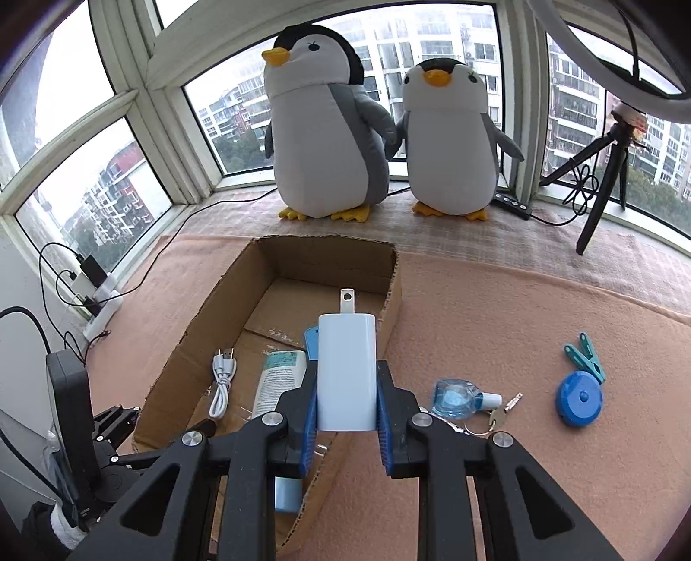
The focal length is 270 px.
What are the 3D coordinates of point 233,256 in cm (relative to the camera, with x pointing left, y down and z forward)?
(17.6, -6.7, 38.4)

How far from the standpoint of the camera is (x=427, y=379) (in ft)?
0.693

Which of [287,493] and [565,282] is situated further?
[565,282]

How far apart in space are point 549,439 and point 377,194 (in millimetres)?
356

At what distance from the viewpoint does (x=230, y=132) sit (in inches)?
19.34

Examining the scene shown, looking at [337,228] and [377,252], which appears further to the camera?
[337,228]

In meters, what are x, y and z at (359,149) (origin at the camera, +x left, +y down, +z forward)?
(-0.016, -0.195, 0.308)

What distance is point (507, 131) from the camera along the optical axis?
28.4 cm

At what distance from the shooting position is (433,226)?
0.332m

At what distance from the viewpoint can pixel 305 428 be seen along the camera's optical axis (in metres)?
0.075

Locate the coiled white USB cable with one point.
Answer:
(223, 384)

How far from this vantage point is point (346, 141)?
299mm

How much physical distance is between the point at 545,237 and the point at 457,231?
0.131 m

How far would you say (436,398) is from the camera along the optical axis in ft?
0.611

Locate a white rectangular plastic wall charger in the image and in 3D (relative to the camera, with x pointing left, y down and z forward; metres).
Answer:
(347, 371), at (0.000, 0.027, 0.098)

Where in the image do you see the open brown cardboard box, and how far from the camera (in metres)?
(391, 298), 0.197 metres

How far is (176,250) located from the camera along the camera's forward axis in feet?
1.504

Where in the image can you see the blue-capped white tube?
(277, 389)

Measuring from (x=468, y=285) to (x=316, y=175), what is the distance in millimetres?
239

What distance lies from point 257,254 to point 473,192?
27.5 centimetres

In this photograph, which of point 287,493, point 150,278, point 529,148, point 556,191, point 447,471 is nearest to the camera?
point 447,471
